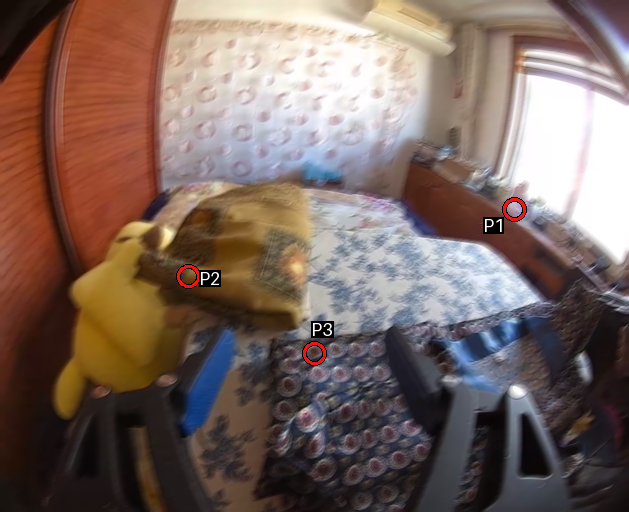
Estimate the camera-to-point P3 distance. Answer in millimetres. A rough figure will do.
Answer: About 199 millimetres
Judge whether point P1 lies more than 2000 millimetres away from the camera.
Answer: No
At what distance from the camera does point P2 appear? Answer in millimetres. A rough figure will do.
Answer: About 209 millimetres
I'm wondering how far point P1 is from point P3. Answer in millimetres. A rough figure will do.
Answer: About 1772 millimetres
